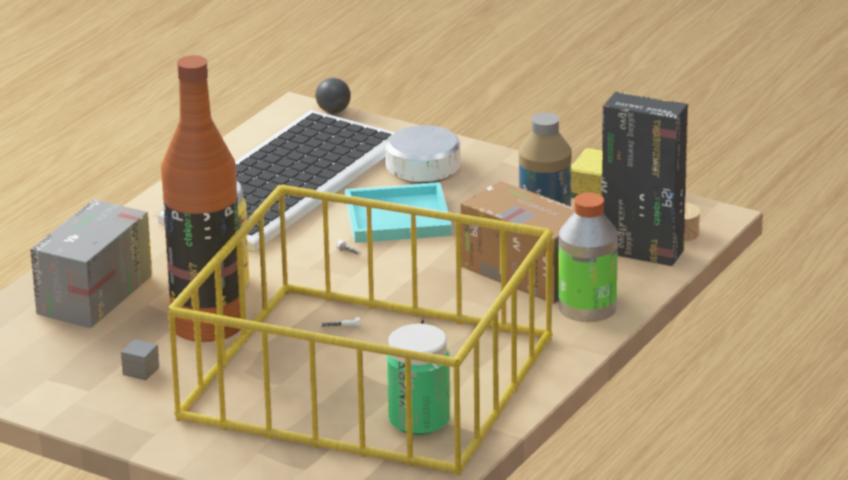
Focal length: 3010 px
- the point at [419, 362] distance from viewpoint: 2.89 m
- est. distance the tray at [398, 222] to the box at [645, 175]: 0.30 m
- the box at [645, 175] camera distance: 3.18 m
